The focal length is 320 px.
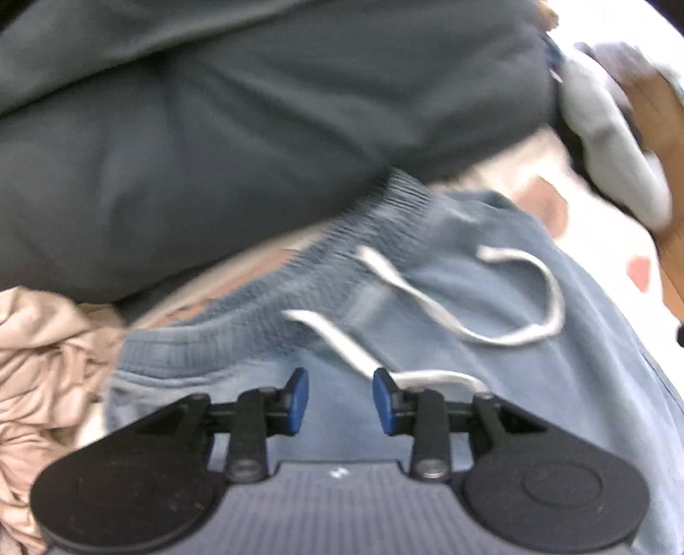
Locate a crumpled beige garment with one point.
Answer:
[43, 354]

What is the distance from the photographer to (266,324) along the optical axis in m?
0.22

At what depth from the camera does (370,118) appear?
23.4 centimetres

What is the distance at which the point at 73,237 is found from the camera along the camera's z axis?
0.17 m

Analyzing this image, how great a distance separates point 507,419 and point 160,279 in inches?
10.60

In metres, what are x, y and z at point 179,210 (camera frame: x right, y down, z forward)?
(-0.118, -0.067, 0.209)

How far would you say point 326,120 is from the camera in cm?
22.1

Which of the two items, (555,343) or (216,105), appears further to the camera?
(555,343)

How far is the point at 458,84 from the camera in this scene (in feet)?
0.77

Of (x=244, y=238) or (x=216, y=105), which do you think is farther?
(x=244, y=238)

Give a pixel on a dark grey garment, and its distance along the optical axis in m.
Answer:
(265,141), 0.212 m

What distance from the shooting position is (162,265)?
0.764 ft

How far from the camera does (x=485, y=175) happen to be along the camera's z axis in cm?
31.1

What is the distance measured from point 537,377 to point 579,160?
308 mm

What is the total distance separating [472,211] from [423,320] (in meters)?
0.12

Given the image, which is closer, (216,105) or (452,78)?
(216,105)

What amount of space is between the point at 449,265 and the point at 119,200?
0.27 m

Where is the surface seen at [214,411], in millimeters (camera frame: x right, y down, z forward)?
(-38, 35, 89)

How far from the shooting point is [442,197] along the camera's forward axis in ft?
0.91
